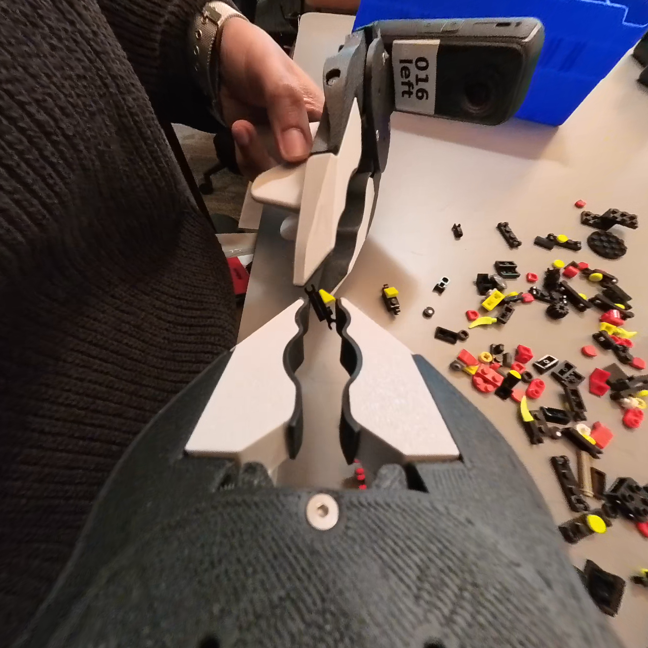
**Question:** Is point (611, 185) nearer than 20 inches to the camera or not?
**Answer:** yes

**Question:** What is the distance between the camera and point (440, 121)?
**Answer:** Looks like 343 millimeters.

